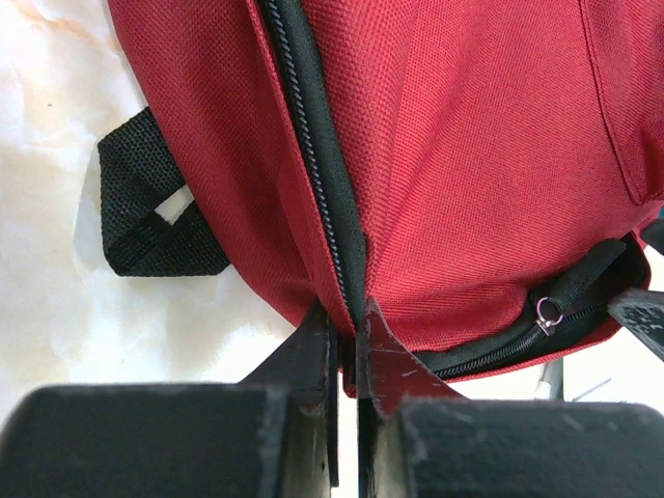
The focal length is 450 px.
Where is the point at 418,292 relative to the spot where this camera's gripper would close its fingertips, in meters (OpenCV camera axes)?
(0.027, -0.003, 0.016)

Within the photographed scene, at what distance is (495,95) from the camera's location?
0.175m

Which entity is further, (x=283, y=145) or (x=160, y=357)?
(x=160, y=357)

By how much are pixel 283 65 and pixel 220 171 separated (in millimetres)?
48

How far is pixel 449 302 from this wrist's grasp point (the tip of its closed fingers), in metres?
0.050

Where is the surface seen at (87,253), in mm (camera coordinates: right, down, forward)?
(-73, 1, 136)

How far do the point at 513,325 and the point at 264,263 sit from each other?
110mm

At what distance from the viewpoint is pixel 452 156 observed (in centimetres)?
16.6

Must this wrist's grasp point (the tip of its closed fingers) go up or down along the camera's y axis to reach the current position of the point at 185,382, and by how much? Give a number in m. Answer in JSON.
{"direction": "down", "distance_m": 0.027}

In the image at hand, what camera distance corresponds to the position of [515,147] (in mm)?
179

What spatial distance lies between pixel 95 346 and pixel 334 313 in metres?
0.078

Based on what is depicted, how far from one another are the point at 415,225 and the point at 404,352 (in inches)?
2.87

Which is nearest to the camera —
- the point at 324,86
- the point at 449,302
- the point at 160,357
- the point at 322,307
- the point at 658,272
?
the point at 324,86

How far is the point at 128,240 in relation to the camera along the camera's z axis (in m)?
0.139

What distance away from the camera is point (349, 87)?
101 millimetres

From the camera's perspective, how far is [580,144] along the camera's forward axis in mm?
193

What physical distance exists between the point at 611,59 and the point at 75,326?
0.234 m

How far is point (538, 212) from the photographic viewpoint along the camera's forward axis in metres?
0.185

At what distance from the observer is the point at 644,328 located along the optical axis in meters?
0.161

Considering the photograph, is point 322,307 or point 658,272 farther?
point 658,272

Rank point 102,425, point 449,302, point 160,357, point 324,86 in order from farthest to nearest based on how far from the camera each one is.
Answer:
point 449,302 → point 160,357 → point 324,86 → point 102,425

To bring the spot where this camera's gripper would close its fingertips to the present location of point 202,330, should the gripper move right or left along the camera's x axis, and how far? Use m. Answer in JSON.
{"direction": "left", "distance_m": 0.050}

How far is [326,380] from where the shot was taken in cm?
8.0

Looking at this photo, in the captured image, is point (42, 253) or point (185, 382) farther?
point (185, 382)

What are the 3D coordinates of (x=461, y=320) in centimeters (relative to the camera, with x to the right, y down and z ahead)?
(5.2, 2.8, 17.7)

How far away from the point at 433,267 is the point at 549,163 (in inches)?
2.89

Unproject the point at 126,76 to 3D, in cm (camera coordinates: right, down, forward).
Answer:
(-6.4, -5.3, 14.0)
